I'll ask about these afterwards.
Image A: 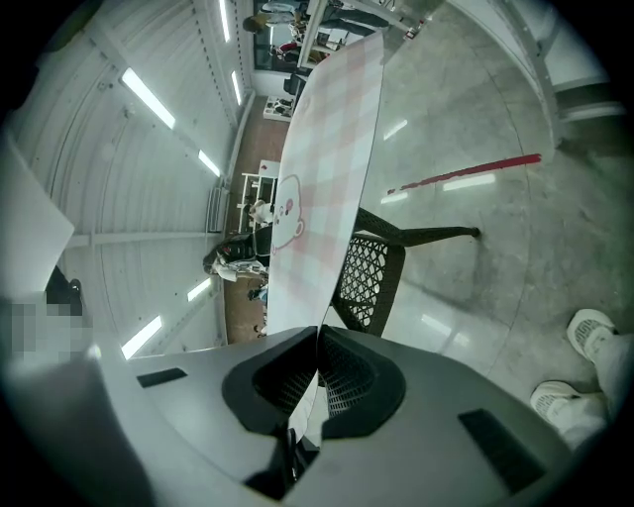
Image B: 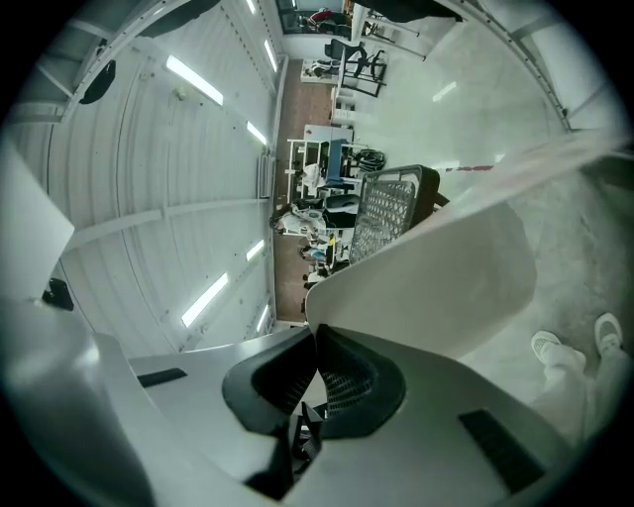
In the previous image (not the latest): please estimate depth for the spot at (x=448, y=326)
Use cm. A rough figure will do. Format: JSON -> {"answer_cm": 44}
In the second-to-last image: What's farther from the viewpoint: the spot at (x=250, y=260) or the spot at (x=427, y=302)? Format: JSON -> {"answer": "spot at (x=250, y=260)"}
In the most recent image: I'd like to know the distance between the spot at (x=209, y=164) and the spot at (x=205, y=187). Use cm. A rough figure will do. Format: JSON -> {"answer_cm": 49}
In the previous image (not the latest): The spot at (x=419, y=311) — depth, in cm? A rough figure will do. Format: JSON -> {"answer_cm": 59}
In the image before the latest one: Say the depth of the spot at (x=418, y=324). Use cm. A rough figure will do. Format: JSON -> {"answer_cm": 58}
